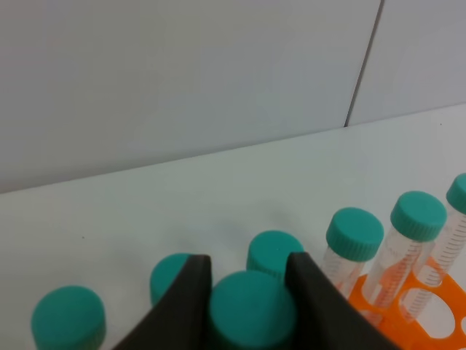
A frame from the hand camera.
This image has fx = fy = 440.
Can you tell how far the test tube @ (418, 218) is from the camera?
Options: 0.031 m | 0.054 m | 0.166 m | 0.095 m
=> 0.166 m
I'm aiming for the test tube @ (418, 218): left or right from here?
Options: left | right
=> right
